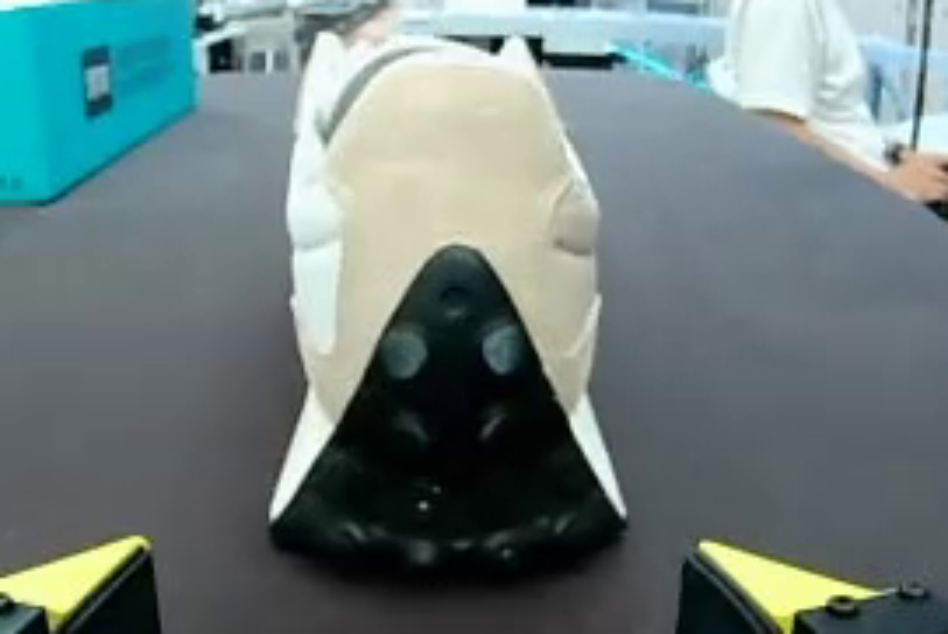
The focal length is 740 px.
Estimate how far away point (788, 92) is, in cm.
108.4
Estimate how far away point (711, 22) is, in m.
2.228
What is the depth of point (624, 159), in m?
0.573
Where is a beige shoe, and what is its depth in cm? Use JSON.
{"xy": [439, 194], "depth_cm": 15.2}
